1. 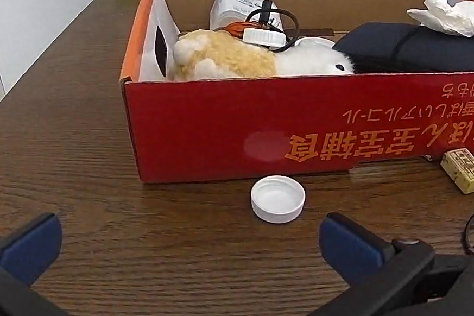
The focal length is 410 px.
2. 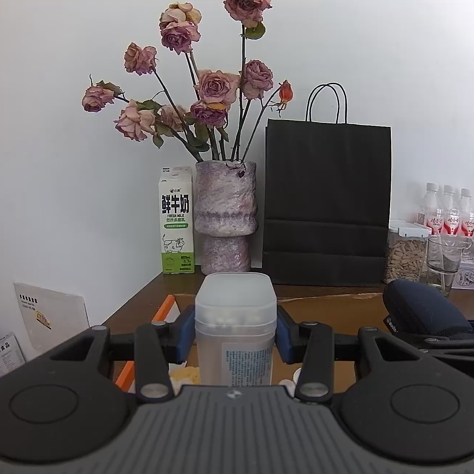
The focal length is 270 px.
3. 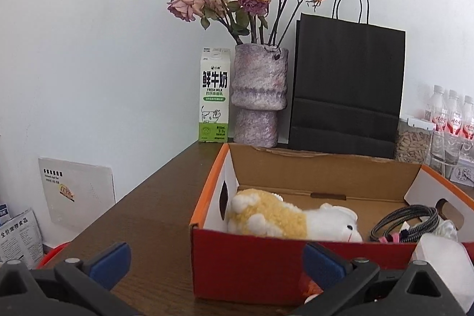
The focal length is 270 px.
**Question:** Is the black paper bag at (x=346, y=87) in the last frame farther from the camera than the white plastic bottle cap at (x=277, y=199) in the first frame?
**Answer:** Yes.

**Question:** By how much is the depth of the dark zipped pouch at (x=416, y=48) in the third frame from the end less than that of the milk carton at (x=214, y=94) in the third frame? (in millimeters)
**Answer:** 364

